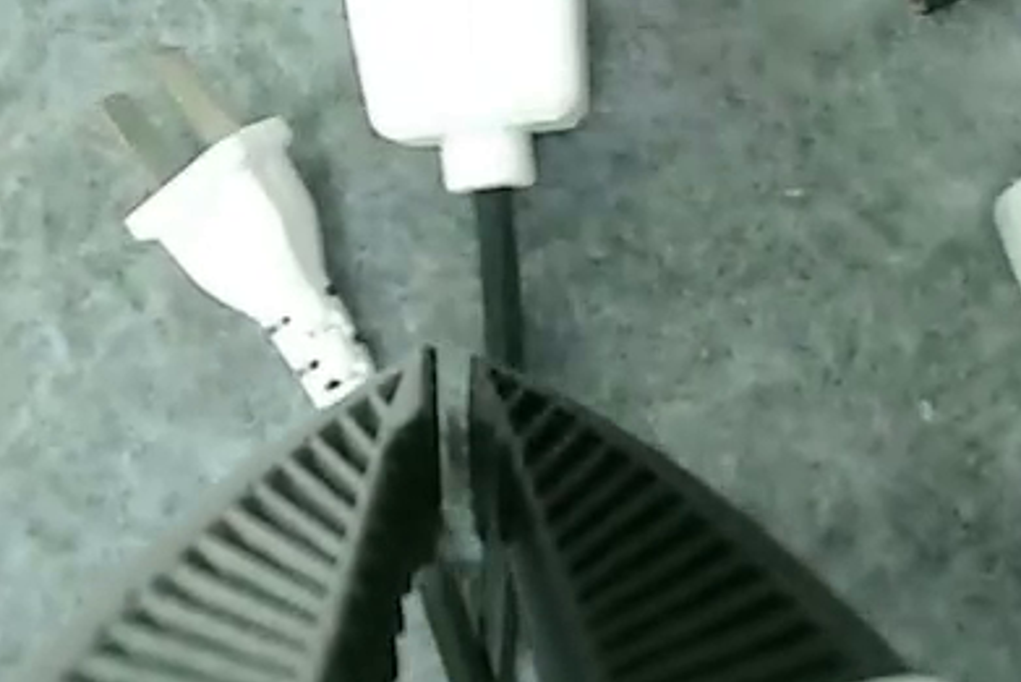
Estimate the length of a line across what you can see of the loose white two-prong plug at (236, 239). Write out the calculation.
True span ≈ 1.9 cm
Endpoints: (196, 283), (297, 174)
Apparent span = √((297 - 196)² + (283 - 174)²) = 149 px
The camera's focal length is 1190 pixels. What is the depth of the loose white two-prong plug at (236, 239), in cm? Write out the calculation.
Distance from the camera = focal length · true span / apparent span = 1190 · 1.9 / 149 = 15.2 cm
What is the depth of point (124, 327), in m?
0.157
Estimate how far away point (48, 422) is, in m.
0.156
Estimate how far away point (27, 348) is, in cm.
15.8
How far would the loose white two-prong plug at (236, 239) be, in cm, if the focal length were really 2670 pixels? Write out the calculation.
Distance from the camera = focal length · true span / apparent span = 2670 · 1.9 / 149 = 34.0 cm
